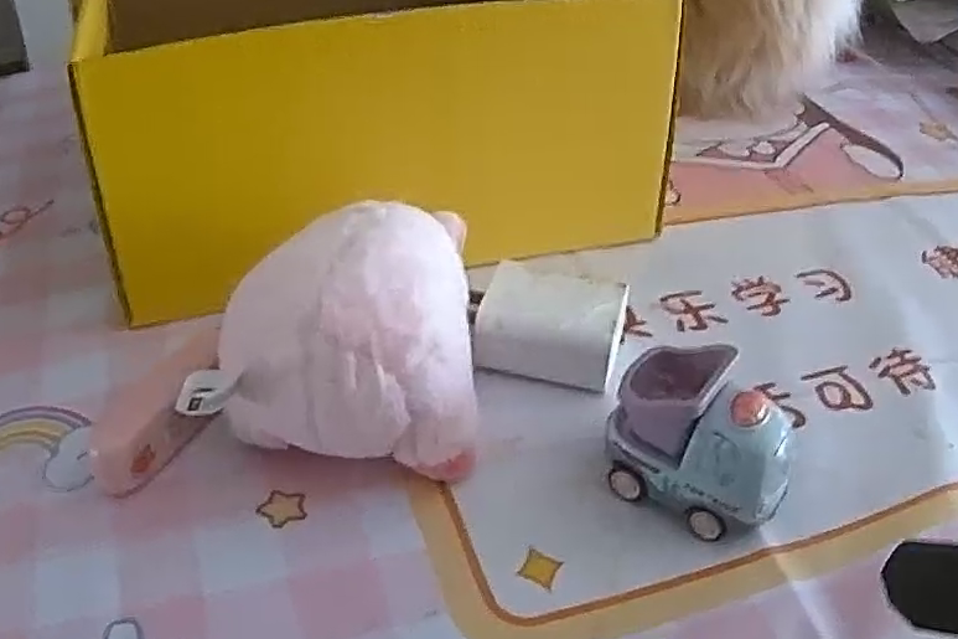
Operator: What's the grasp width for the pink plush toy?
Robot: 7.4 cm.
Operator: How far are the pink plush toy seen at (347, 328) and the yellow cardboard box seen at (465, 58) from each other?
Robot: 13.0 cm.
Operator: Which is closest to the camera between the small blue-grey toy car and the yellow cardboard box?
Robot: The small blue-grey toy car.
